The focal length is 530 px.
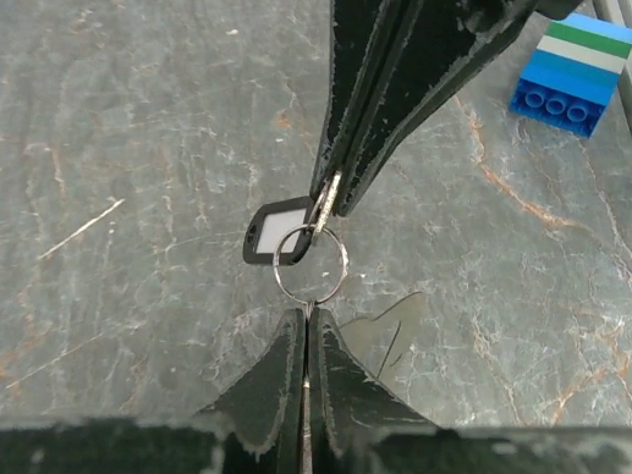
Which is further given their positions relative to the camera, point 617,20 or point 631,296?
point 617,20

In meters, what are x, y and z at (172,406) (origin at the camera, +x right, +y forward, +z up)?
(-0.080, 0.294, -0.095)

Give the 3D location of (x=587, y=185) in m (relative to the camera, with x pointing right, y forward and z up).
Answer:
(0.191, 0.372, 0.036)

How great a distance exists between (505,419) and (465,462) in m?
0.283

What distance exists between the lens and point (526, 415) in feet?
0.933

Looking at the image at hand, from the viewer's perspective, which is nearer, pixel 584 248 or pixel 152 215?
pixel 584 248

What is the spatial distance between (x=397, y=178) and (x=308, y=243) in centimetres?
23.7

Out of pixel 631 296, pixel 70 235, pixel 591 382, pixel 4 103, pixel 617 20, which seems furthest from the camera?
pixel 617 20

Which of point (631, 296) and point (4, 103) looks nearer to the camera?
point (631, 296)

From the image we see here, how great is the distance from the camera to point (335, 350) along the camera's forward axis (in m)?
0.112

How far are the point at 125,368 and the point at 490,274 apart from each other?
23.1 cm

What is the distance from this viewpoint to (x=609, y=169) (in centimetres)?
37.9

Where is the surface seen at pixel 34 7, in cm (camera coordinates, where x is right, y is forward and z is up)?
(-27.2, 51.5, 22.1)

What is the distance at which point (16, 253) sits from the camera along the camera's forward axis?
1.166 feet

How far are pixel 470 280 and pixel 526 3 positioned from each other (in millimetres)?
251

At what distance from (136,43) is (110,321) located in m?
0.276

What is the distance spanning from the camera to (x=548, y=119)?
0.405 m

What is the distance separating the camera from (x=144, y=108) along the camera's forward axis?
0.431 metres

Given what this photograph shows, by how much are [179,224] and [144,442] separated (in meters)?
0.343

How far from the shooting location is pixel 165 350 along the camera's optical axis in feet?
1.026

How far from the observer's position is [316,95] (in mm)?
432

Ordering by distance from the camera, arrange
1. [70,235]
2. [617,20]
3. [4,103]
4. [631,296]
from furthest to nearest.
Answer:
[617,20] → [4,103] → [70,235] → [631,296]

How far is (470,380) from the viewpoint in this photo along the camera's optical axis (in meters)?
0.297
